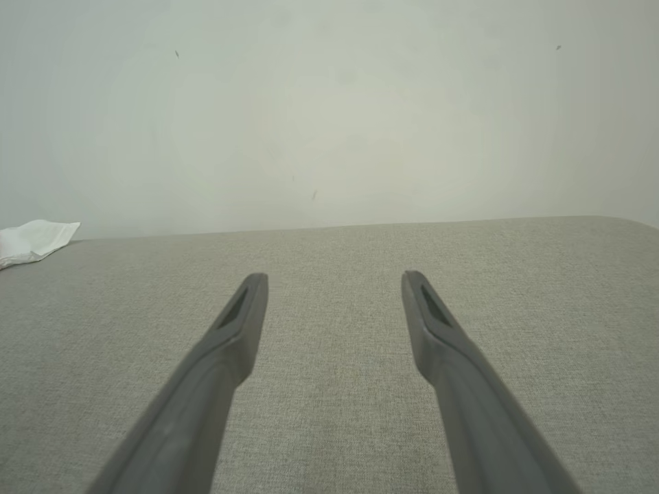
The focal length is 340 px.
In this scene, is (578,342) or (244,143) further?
(244,143)

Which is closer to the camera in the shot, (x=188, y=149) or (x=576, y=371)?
(x=576, y=371)

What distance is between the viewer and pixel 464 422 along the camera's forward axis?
6.4 centimetres

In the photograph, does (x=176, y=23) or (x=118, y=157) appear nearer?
(x=176, y=23)

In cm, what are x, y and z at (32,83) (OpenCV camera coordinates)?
(-52.2, -28.8, 61.7)

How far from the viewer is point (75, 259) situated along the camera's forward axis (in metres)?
0.45

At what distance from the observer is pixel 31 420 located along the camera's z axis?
224mm

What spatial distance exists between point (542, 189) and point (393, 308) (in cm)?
43.5

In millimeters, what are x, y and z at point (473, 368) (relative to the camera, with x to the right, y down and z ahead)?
(32, 27, 71)

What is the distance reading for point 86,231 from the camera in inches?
28.59

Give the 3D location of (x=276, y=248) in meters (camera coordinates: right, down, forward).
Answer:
(-0.062, 0.001, 0.412)

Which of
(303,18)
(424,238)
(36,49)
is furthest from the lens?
(36,49)

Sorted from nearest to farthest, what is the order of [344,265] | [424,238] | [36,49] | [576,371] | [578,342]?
[576,371] < [578,342] < [344,265] < [424,238] < [36,49]

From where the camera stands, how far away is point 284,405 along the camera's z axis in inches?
8.21

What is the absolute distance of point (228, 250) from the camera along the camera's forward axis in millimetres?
424

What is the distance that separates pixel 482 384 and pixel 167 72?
0.66m

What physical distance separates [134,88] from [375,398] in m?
0.64

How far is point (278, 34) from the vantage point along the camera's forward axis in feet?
1.72

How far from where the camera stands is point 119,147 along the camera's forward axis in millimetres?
640

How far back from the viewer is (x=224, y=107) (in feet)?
1.91

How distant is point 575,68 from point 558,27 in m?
0.06

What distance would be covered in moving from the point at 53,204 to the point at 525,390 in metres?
0.88

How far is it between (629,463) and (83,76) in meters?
0.83
